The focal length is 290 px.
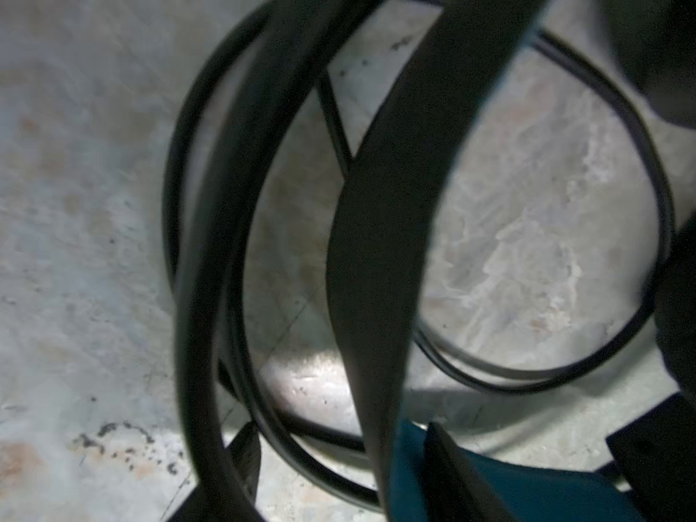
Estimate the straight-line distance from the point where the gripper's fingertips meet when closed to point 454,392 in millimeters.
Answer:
49

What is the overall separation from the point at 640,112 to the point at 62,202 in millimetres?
158

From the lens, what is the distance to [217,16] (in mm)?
62

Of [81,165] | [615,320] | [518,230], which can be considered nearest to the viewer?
[81,165]

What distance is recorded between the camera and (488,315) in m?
0.104

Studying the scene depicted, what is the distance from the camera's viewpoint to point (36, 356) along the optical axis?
73 millimetres

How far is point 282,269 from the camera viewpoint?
8.2 centimetres

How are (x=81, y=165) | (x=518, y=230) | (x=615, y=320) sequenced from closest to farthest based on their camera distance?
1. (x=81, y=165)
2. (x=518, y=230)
3. (x=615, y=320)

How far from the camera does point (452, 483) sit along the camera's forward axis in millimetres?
65

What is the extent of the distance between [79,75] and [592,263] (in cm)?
15.4

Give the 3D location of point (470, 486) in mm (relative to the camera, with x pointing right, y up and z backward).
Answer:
(26, -46, -63)

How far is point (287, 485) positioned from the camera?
0.353 ft

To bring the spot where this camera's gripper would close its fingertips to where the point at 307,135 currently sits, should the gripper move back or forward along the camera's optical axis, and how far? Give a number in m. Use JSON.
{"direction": "back", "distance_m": 0.020}

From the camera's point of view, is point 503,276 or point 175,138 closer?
point 175,138

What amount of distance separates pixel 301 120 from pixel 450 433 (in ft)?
0.393

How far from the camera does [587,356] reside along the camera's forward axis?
0.400 feet

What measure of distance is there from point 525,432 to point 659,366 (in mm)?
67

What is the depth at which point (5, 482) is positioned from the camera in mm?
82

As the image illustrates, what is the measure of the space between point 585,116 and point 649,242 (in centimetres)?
5.6

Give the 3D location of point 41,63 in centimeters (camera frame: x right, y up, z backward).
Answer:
(-6.2, 3.7, -5.7)

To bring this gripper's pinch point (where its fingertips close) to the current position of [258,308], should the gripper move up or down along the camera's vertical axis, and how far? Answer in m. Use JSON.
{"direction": "up", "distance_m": 0.040}

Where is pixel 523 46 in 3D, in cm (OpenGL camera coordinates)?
(4.4, 5.0, -7.6)

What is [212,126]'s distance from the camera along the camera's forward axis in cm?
6.7

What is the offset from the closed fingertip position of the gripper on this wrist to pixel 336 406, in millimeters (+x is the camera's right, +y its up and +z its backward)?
(0, 6, -8)

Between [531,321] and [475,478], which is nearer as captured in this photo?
[475,478]

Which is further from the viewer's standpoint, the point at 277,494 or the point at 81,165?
the point at 277,494

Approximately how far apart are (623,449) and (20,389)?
0.657 feet
